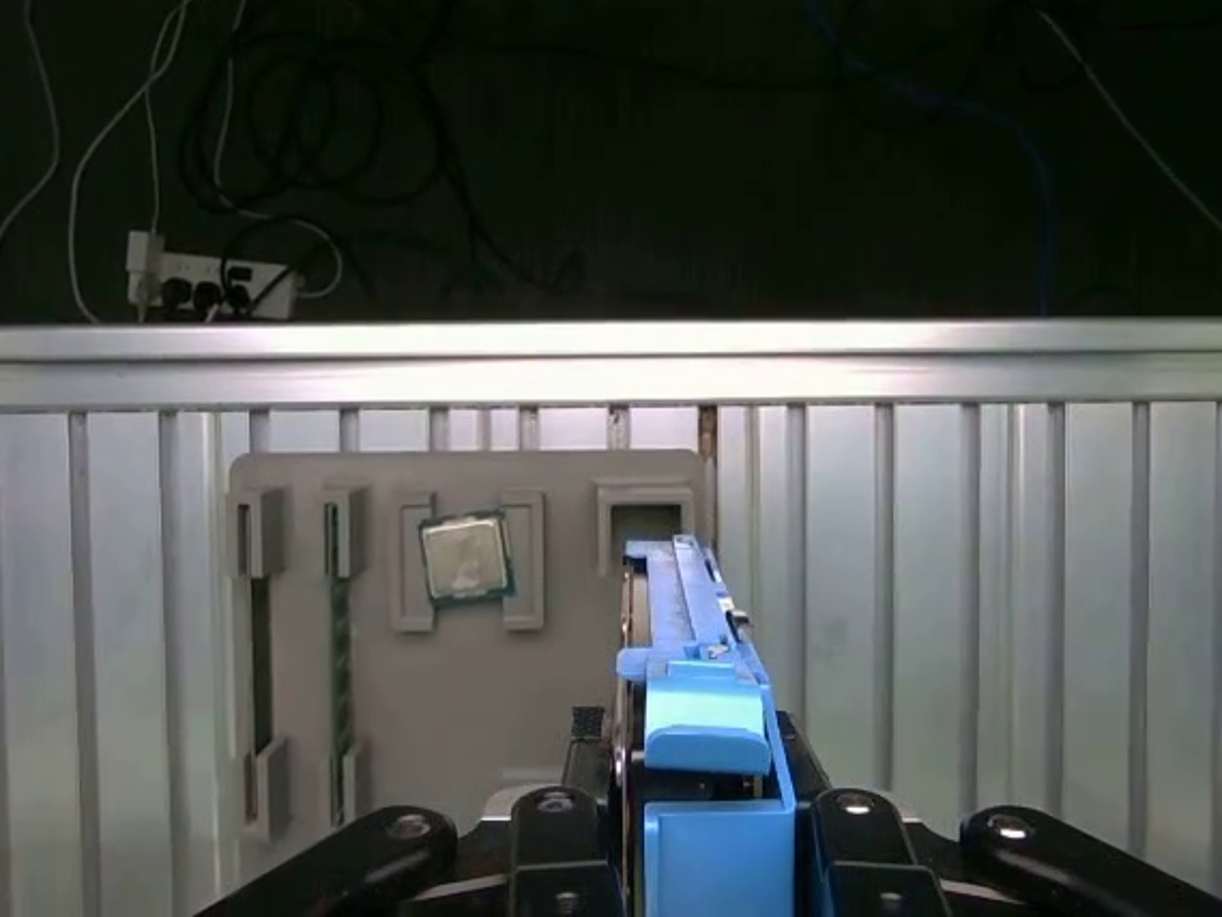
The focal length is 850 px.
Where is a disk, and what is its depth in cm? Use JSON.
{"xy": [681, 606], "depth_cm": 18.0}
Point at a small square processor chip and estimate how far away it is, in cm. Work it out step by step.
Position in the image: (464, 557)
Edge pixels: (423, 564), (510, 552)
Span in the image = √((510 − 423)² + (564 − 552)²) = 88 px
True span ≈ 3.7 cm
Distance from the camera = focal length × true span / span in the image = 850 × 3.7 / 88 = 35.7 cm
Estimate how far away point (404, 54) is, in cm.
119.1
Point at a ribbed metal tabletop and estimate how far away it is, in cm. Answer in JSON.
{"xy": [1025, 598], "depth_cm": 38.9}
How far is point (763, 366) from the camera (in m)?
0.38
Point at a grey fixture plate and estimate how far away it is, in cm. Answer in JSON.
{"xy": [471, 724], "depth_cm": 37.0}
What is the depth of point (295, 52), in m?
1.19
